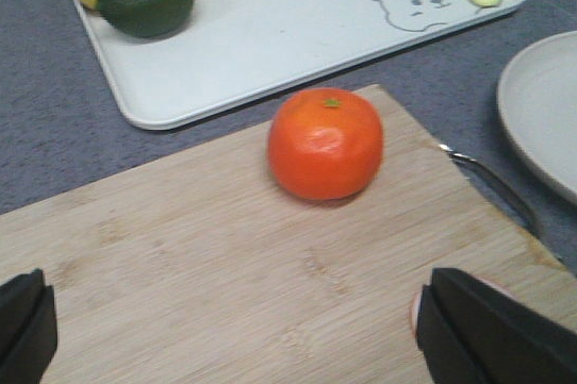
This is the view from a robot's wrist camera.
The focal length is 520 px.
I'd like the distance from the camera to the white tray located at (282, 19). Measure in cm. 48.3
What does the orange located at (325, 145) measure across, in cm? 6.5
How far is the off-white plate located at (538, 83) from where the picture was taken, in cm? 39.2
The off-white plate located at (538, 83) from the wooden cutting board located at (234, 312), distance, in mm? 290
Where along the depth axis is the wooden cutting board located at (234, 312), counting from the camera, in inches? 10.9
